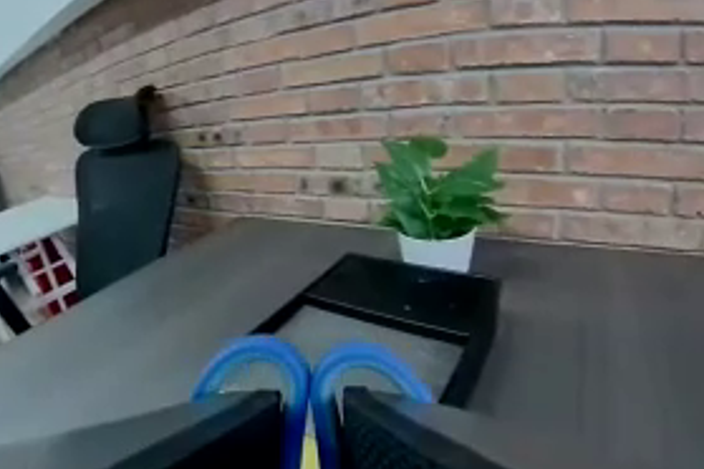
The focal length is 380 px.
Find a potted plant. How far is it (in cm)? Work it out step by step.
Pixel: (435, 192)
Edge pixels: (385, 194), (497, 212)
Apparent span = sqrt((497 - 385)^2 + (212 - 194)^2) = 113 px
True span: about 13.5 cm
Depth = focal length * true span / apparent span = 380 * 13.5 / 113 = 45.4 cm
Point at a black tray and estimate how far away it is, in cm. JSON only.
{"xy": [389, 301], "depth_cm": 38.4}
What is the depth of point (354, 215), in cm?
77.2
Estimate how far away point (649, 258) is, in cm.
46.7
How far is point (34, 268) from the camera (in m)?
1.108
